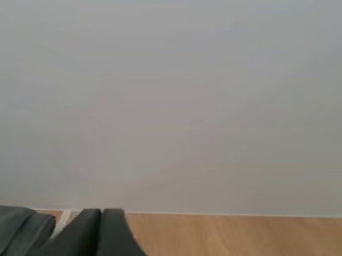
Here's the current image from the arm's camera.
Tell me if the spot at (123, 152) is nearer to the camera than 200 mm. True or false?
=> False
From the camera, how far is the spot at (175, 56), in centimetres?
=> The spot at (175, 56) sits about 42.9 cm away.
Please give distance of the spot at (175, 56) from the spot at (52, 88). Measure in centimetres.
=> Roughly 16.4 cm.
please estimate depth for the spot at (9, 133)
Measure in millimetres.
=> Estimated at 460 mm.
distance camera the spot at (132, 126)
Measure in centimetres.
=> The depth is 46.0 cm.
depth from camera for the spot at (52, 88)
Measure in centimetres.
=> Roughly 43.9 cm from the viewpoint.
